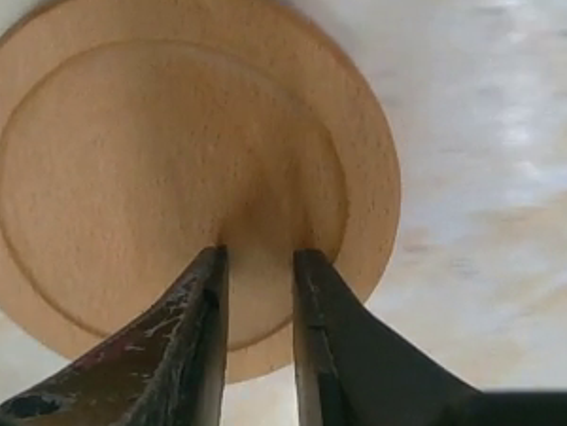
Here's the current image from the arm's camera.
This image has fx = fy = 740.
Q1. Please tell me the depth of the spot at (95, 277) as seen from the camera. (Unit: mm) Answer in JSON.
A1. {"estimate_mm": 156}

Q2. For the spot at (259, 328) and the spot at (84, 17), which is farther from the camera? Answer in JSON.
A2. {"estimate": "spot at (259, 328)"}

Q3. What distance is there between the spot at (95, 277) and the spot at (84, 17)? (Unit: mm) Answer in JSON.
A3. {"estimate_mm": 54}

